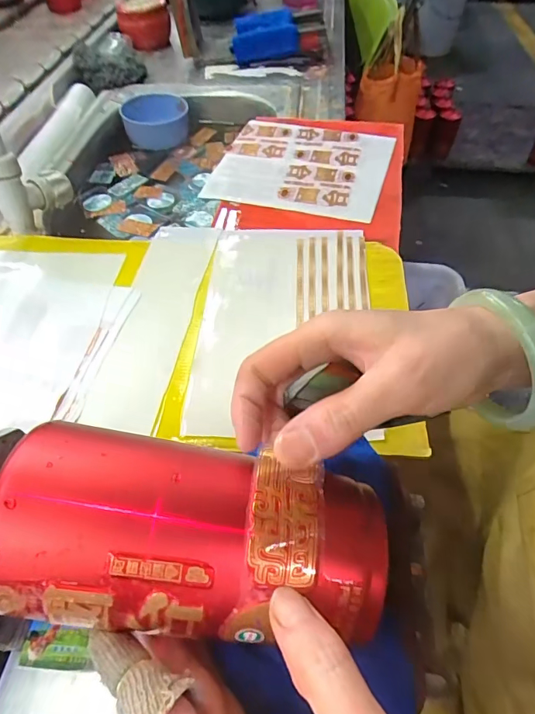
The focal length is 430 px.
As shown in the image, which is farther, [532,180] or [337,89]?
[532,180]

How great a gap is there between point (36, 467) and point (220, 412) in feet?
0.569

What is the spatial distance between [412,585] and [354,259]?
0.306 m

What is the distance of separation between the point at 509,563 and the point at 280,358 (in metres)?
0.226

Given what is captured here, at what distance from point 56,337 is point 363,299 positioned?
0.294 meters

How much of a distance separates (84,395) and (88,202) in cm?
38.7

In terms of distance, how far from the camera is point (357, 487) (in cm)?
21.4

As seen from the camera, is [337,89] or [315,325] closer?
[315,325]

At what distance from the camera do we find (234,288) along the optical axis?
435mm

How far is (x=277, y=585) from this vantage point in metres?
0.174

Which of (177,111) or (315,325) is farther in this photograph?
(177,111)

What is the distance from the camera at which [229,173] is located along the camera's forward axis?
1.857 feet

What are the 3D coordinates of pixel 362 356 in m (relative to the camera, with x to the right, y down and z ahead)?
(0.044, 0.000, 0.201)

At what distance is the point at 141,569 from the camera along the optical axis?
0.552 feet

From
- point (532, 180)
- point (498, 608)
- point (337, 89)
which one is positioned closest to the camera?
point (498, 608)

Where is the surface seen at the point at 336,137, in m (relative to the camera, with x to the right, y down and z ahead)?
(0.098, -0.314, 0.621)

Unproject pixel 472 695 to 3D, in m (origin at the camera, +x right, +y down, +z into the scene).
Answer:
(0.152, 0.252, 0.322)

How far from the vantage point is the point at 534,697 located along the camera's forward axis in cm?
25.6

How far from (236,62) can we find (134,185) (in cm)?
37.8

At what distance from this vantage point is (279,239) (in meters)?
0.475

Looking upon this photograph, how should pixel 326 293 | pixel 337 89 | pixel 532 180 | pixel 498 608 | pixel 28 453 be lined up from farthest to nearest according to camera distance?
pixel 532 180 → pixel 337 89 → pixel 326 293 → pixel 498 608 → pixel 28 453

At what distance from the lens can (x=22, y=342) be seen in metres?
0.407

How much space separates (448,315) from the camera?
0.203 metres
